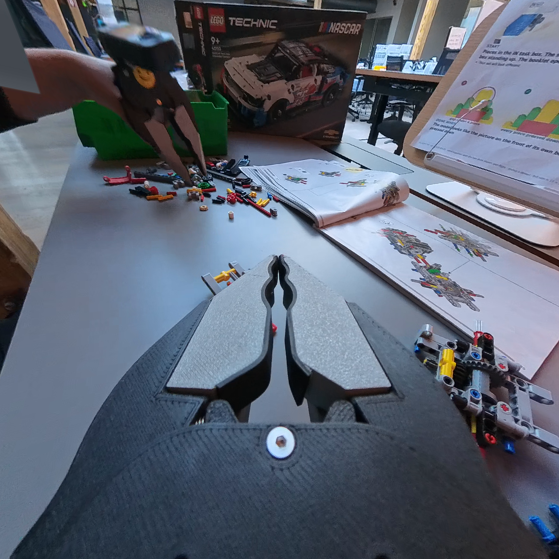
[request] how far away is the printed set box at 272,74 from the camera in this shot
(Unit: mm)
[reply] 634 mm.
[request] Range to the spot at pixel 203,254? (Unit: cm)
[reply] 28.7 cm.
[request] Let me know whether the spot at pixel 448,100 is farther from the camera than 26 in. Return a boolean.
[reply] False
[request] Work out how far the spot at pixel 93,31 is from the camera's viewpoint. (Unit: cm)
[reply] 375.8 cm.
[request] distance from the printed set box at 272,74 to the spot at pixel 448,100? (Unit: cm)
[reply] 46.3 cm.
